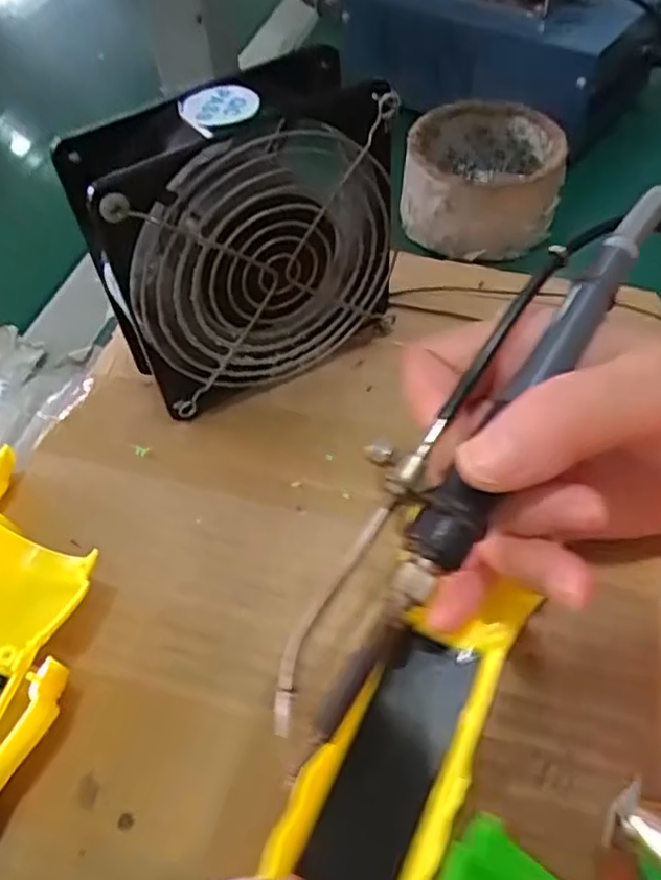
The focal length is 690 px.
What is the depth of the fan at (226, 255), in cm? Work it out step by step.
Opposite edges: (78, 227), (398, 100)
Actual size ≈ 14.7 cm
Size in the image = √((398 − 78)² + (227 − 100)²) = 344 px
Depth = focal length × actual size / size in the image = 690 × 14.7 / 344 = 29.5 cm
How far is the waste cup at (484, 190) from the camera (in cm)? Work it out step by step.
Opposite edges: (402, 181), (564, 181)
Actual size ≈ 9.2 cm
Size in the image = 564 − 402 = 162 px
Depth = focal length × actual size / size in the image = 690 × 9.2 / 162 = 39.2 cm
